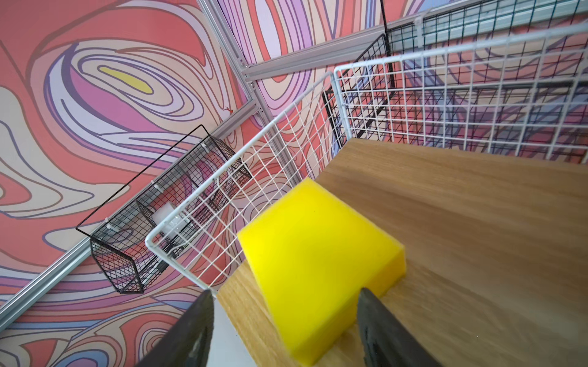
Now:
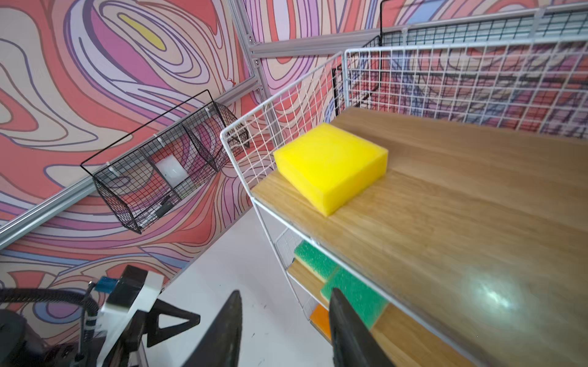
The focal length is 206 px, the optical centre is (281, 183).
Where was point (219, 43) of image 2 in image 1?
[210, 74]
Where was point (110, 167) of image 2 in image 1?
[108, 224]
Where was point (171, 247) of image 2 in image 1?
[185, 292]
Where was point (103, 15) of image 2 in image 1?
[83, 72]
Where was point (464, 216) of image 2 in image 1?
out of view
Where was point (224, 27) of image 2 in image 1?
[213, 56]
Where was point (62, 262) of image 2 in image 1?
[73, 326]
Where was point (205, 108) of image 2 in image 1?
[201, 144]
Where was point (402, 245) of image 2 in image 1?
out of view
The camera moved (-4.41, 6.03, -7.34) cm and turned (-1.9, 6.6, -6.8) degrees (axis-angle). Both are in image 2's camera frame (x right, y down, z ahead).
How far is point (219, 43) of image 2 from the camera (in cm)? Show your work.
Match in image 1: (210, 74)
Lens distortion: small, but non-square pixels can throw off triangulation
Estimated depth ≈ 61.5 cm
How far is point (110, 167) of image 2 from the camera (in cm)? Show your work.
Match in image 1: (108, 224)
Lens distortion: small
With the camera's turn undone = (108, 224) rotated by (1.9, -6.6, 6.8) degrees = (60, 197)
Parallax in x = 60 − 110 = -50 px
Pixels from centre = 60 − 281 = -221 px
Depth = (focal length × move right − pixels from centre × move ahead) / parallax = (206 × (-4.41) − (-221) × (-7.34)) / (-50) = (-908.46 − 1622.14) / (-50) = -2530.6 / (-50) = 50.6 cm
